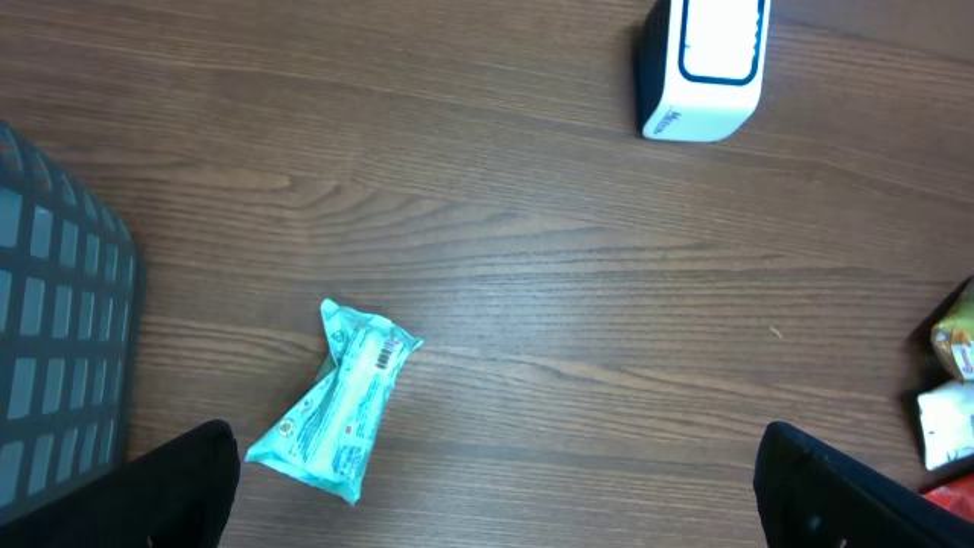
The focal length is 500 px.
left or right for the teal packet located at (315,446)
left
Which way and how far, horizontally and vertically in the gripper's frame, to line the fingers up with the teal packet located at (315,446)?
left by 11.8 centimetres / down by 18.0 centimetres
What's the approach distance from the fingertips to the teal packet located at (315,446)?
17.8 centimetres
